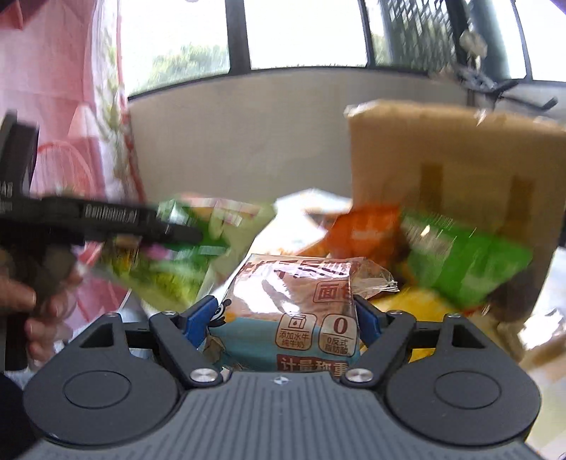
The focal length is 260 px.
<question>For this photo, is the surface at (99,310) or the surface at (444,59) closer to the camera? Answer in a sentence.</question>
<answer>I'd say the surface at (99,310).</answer>
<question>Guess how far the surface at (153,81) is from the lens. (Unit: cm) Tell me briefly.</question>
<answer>Close to 119.2 centimetres.</answer>
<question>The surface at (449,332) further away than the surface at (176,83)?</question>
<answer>no</answer>
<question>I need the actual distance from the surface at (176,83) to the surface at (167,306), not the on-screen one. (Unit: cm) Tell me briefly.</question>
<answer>Best guess: 142.7 centimetres.</answer>
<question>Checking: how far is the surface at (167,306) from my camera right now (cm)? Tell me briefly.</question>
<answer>About 17.5 centimetres from the camera.</answer>
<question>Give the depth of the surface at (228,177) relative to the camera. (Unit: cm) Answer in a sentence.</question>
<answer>I'd estimate 127.6 centimetres.</answer>
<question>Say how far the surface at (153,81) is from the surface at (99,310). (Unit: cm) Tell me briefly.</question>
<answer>Close to 124.3 centimetres.</answer>
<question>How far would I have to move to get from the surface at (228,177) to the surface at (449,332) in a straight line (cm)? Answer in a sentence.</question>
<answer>I'd say 128.4 centimetres.</answer>
